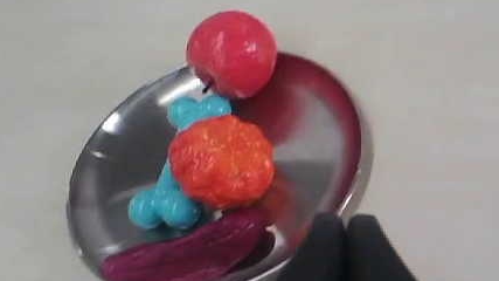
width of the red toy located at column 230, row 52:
76 mm
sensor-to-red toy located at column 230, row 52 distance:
497 mm
